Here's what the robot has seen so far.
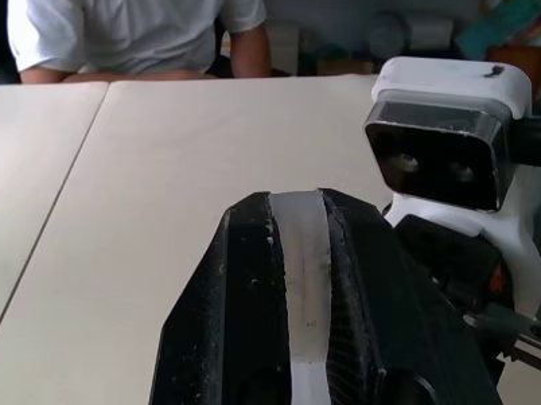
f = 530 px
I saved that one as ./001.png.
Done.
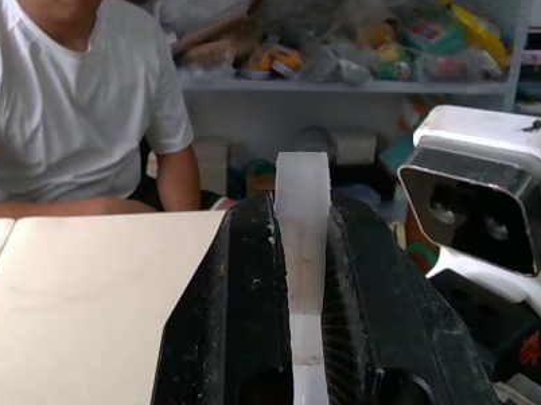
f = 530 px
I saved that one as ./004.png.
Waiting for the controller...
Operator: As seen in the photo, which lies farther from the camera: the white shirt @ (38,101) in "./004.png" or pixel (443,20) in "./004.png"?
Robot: pixel (443,20) in "./004.png"
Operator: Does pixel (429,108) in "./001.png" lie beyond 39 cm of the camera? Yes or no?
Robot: no
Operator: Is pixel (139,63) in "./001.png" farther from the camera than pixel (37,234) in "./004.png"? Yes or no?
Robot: yes
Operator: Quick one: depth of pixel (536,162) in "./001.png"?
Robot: 16.3 cm
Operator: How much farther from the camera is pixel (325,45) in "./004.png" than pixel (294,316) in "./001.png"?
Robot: 144.9 cm
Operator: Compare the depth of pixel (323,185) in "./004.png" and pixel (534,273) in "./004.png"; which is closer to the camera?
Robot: pixel (323,185) in "./004.png"
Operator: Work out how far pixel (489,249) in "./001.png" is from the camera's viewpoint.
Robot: 18.4 cm
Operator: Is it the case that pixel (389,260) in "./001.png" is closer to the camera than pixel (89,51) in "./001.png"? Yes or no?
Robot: yes
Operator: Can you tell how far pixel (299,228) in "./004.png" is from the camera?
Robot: 9.1 cm
